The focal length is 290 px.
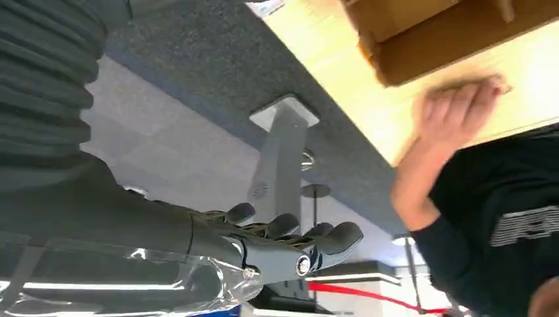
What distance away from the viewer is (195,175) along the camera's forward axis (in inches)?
95.71

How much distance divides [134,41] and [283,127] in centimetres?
80.6

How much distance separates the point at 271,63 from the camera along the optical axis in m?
1.372

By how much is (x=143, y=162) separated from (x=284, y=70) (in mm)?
1465

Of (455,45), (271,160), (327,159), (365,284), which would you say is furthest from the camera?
(365,284)

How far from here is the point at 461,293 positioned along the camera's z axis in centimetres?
71.1

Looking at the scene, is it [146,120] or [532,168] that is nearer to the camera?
[532,168]

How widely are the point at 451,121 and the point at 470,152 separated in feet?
1.553

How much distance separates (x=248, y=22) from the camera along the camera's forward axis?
3.902 ft

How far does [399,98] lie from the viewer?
18.79 inches

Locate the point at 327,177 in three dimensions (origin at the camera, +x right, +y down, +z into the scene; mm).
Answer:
(396, 139, 2391)

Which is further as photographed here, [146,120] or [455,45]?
[146,120]

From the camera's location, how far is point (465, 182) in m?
0.801

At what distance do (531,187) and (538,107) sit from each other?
36.6 centimetres

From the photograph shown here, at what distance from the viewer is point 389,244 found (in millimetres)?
4081

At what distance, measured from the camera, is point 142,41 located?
1.286 meters

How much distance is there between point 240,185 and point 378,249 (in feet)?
9.147

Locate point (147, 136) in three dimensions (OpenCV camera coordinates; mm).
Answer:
(-902, -166, 1942)

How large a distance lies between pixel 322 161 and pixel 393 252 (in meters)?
3.076

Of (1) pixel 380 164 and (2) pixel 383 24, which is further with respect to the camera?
(1) pixel 380 164

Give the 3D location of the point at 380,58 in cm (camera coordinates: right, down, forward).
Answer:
(9.8, -10.0, 27.7)

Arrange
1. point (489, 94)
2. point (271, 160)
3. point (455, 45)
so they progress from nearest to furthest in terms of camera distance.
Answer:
point (455, 45) → point (489, 94) → point (271, 160)

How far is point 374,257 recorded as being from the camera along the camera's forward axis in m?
4.775
